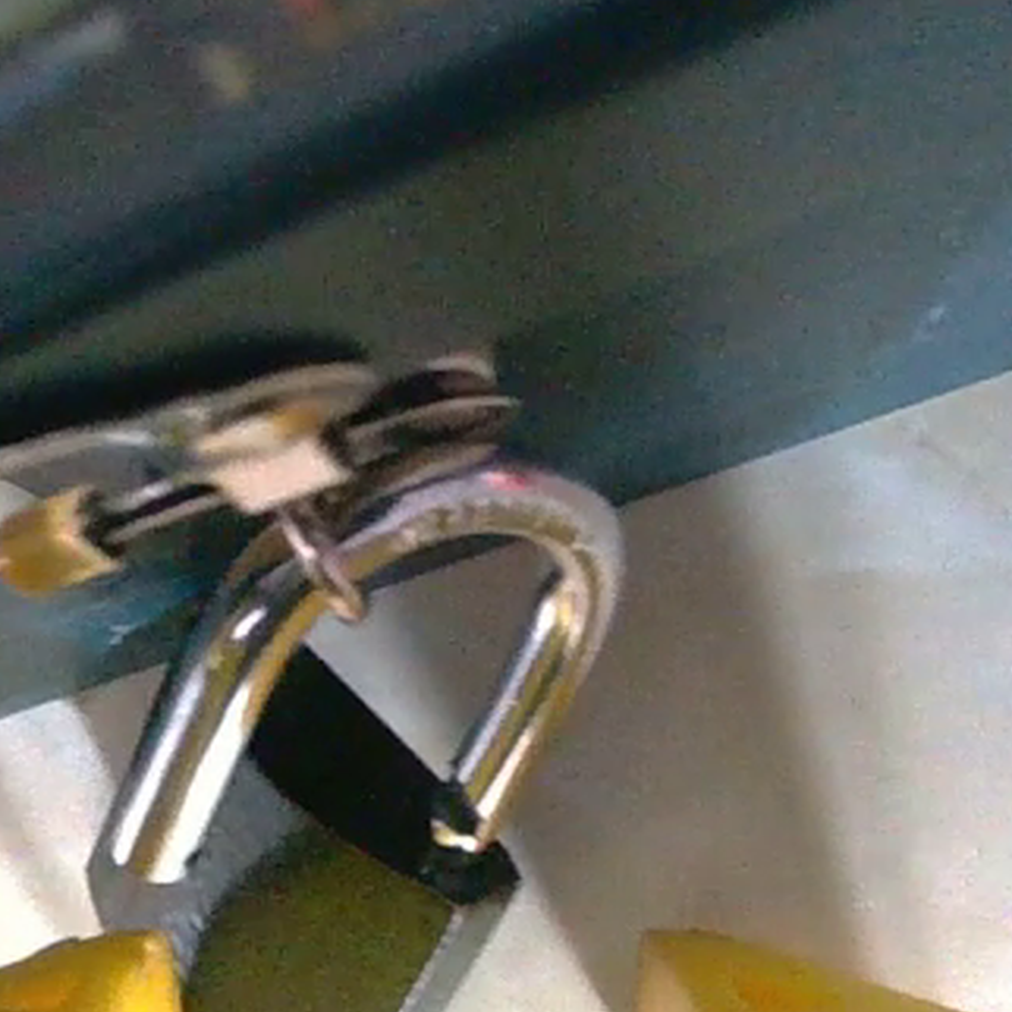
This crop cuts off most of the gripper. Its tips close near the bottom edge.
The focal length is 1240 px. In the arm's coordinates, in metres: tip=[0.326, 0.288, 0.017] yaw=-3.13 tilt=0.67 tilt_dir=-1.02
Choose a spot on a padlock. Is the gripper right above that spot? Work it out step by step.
Padlock: pixel (325, 884)
Spot straight below the gripper: (408, 989)
Offset right in the picture ~ -0.004 m
Offset up in the picture ~ 0.008 m
Picture right, in the arm's axes = (cos(yaw), sin(yaw)) = (cos(-3.13), sin(-3.13)) = (-1.000, -0.012)
Picture up, in the arm's axes = (-sin(yaw), cos(yaw)) = (0.012, -1.000)
Move = offset right * picture right + offset up * picture up = -0.004 * (-1.000, -0.012) + 0.008 * (0.012, -1.000) = (0.004, -0.008) m
Target = tip + move = (0.326, 0.288) + (0.004, -0.008) = (0.330, 0.280) m
Distance to move = sqrt(0.004**2 + (-0.008)**2) = 0.009 m
Lined up (within 0.02 m)? 0.009 < 0.02, so yes
